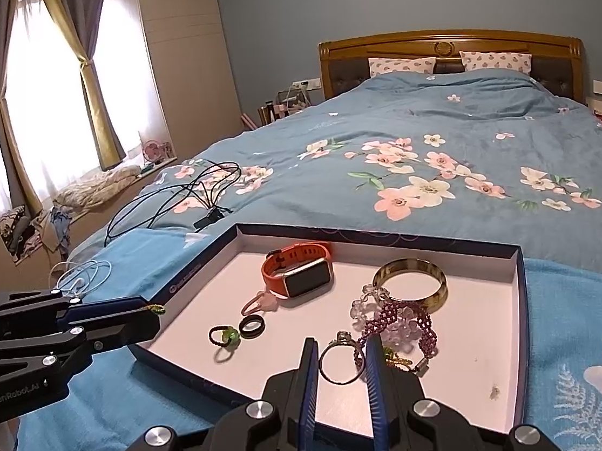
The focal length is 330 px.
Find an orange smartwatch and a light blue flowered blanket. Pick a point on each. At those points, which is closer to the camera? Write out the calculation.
Orange smartwatch: at (294, 271), depth: about 28.0 cm
Light blue flowered blanket: at (381, 156), depth: about 68.3 cm
Compare the depths: 28.0 < 68.3
Answer: orange smartwatch
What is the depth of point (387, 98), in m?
1.530
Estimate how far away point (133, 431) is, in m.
0.188
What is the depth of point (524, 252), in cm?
40.3
